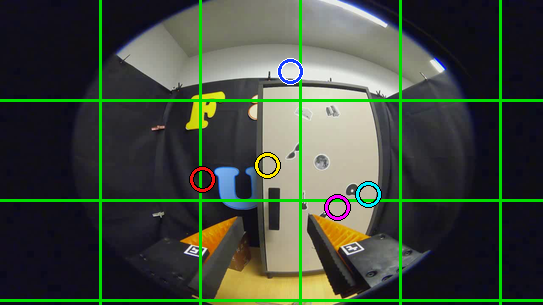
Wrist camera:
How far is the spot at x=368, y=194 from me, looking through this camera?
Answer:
34.1 centimetres.
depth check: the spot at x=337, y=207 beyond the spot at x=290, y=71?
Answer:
No.
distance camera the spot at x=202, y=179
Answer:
79.8 centimetres.
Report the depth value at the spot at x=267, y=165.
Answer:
37.5 centimetres.
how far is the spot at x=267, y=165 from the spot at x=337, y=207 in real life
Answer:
24.7 centimetres.
